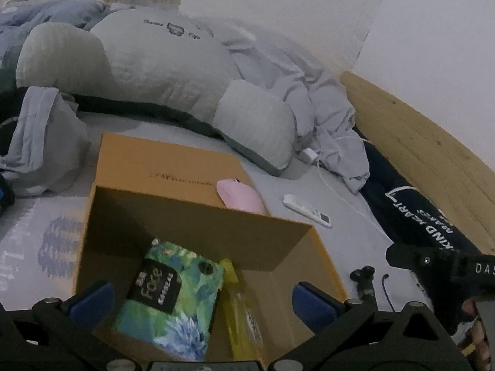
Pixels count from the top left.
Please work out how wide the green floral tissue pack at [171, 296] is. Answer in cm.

8.8 centimetres.

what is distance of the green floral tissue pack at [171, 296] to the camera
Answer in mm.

281 millimetres.

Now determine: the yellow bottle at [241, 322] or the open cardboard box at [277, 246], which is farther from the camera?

The open cardboard box.

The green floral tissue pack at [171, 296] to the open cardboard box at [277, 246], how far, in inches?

7.0 inches.

